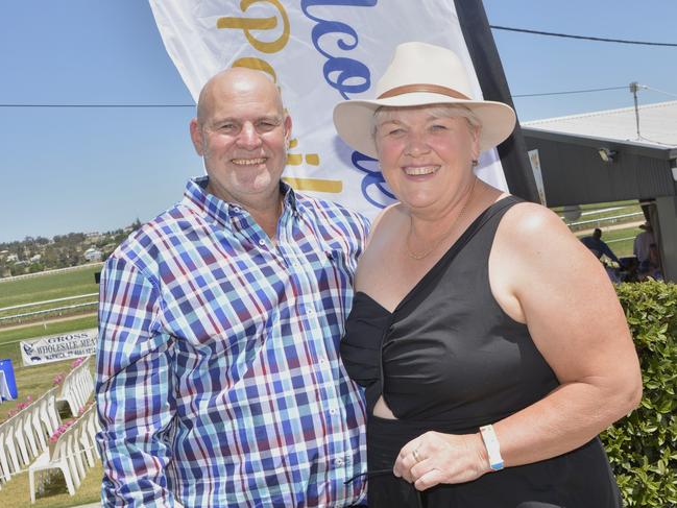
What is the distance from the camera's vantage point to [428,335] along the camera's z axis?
5.37 feet

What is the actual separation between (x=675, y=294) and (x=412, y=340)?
8.38ft

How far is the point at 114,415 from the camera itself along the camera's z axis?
171 centimetres

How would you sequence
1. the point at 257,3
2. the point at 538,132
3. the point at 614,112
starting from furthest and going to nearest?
the point at 614,112
the point at 538,132
the point at 257,3

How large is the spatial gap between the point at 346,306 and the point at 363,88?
1.60 metres

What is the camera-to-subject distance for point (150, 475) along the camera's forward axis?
1727 millimetres

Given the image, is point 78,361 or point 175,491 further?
point 78,361

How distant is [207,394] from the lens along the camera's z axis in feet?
5.82

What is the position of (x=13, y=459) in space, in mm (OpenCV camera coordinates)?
(-4163, 2628, 8887)

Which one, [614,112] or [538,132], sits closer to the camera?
[538,132]

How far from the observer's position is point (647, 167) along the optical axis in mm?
10222

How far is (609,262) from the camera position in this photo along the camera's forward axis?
12.7 metres

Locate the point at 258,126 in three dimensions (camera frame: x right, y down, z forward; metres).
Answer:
(-0.23, -0.37, 2.02)

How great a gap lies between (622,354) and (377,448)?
2.20ft

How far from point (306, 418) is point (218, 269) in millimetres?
452

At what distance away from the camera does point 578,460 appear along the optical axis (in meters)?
1.66

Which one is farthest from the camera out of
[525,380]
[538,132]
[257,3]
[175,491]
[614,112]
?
[614,112]

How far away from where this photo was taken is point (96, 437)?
1.74 m

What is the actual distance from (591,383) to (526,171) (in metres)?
1.51

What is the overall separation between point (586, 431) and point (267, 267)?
2.91 feet

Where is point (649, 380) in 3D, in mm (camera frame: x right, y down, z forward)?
(1616, 656, 3615)

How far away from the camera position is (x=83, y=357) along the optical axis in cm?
1404

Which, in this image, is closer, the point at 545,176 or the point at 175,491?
the point at 175,491
